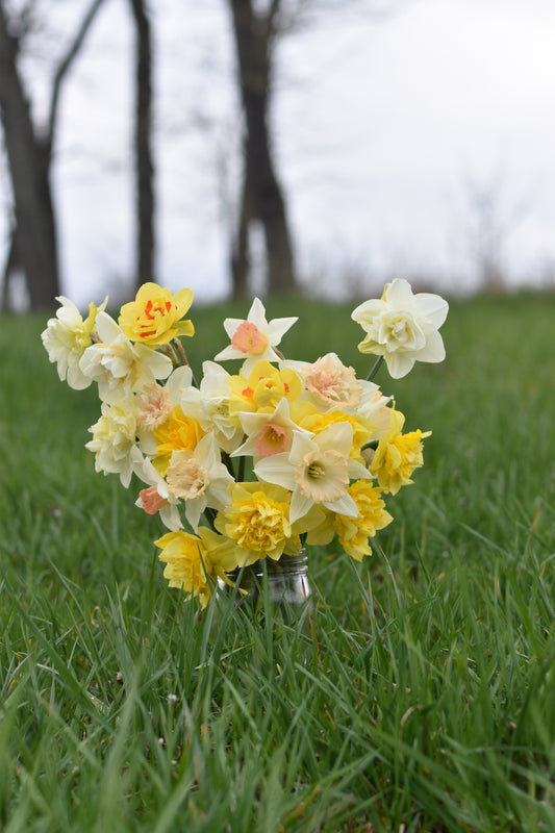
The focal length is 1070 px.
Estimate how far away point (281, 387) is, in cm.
84.6
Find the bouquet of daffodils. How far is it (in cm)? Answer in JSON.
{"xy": [248, 427], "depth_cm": 84.2}
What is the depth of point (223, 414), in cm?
86.5
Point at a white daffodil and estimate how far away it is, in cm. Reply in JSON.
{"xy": [317, 471], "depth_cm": 83.6}
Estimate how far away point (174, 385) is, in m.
0.90
